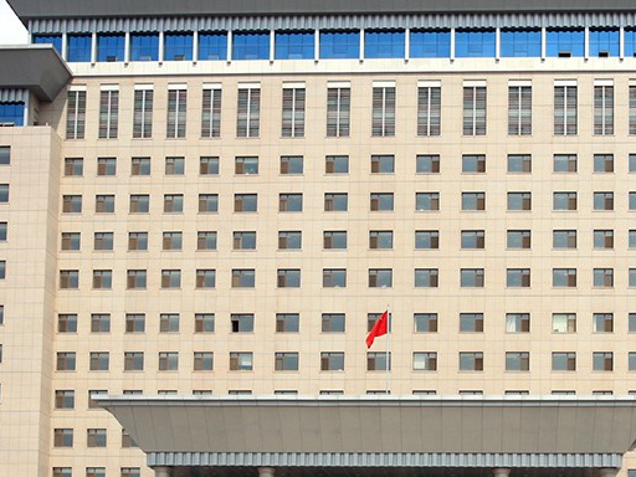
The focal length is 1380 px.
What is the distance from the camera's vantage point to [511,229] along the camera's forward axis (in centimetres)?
6783

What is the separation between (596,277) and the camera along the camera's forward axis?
66832 mm

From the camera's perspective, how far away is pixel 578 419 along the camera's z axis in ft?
185

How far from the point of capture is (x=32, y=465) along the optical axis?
67.0 meters

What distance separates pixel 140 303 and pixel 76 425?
6.78 m

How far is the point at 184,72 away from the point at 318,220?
10.3 metres

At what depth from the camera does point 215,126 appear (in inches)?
2785

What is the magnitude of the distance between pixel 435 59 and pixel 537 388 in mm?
17452

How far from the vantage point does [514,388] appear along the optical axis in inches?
2603

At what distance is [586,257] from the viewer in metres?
67.0

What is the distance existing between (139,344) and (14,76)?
14.5 metres

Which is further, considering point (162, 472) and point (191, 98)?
point (191, 98)

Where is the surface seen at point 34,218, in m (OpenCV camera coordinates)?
(-13.80, -0.95, 69.32)

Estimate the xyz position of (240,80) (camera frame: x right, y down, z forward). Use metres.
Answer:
(-3.84, -7.93, 70.78)

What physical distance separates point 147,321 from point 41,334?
505 centimetres

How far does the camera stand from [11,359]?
224ft

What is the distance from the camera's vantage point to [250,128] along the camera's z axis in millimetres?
70499

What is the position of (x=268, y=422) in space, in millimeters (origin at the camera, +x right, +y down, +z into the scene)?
(-2062, 7758, 58079)

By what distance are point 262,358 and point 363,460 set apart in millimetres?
10825
